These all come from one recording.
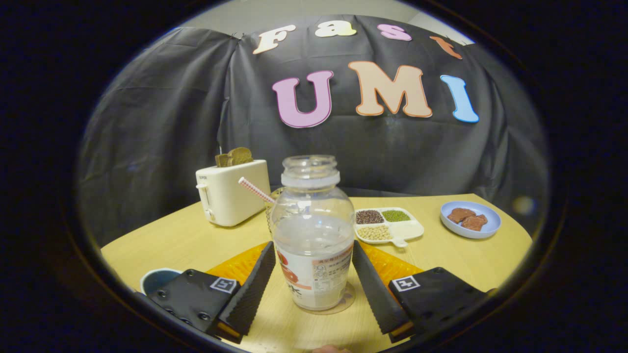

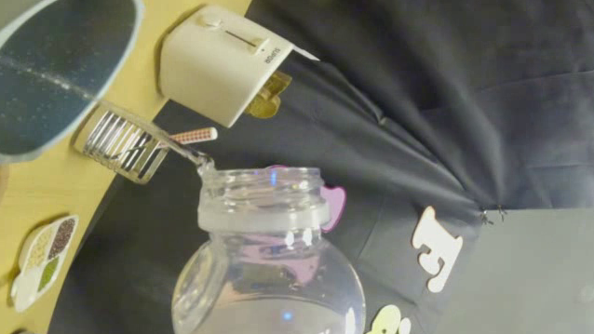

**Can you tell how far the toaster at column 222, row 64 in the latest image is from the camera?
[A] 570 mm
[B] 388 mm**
B

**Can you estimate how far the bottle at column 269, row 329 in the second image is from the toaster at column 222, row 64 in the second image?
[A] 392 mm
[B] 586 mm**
A

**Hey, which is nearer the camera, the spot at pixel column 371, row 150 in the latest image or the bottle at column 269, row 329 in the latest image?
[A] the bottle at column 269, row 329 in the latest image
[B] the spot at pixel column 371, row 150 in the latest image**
A

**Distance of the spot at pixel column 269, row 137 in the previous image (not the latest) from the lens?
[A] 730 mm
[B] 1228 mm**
A

